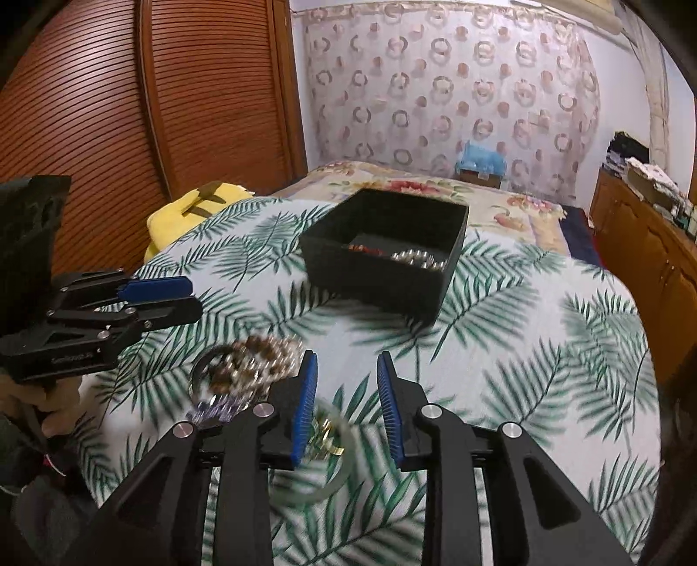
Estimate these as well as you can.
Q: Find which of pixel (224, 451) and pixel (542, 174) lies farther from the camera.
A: pixel (542, 174)
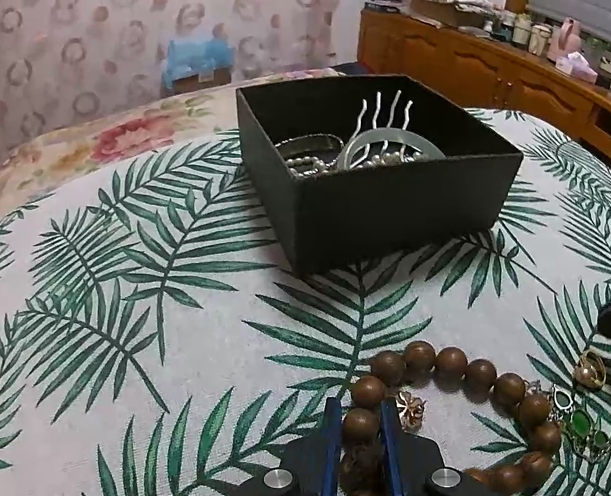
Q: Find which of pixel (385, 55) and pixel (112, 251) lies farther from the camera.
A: pixel (385, 55)
